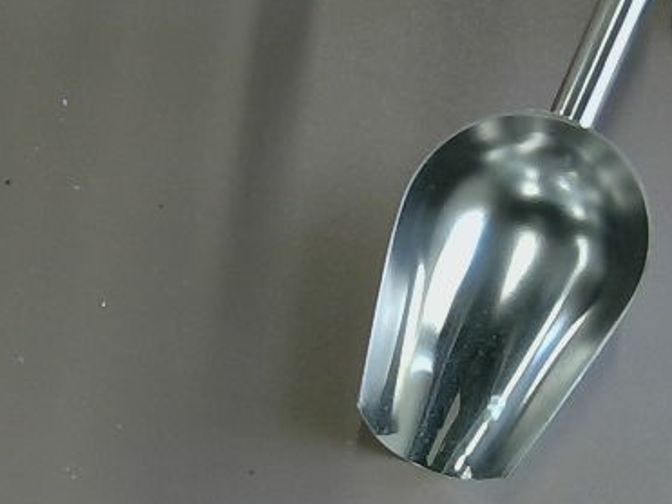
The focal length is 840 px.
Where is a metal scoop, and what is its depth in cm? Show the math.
Position in the image: (517, 256)
Endpoints: (422, 165), (648, 225)
Apparent size = √((648 - 422)² + (225 - 165)²) = 234 px
Real size ≈ 9.3 cm
Distance from the camera = focal length · real size / apparent size = 840 · 9.3 / 234 = 33.4 cm
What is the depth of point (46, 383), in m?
0.36
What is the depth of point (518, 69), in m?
0.38
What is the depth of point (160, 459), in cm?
35.9
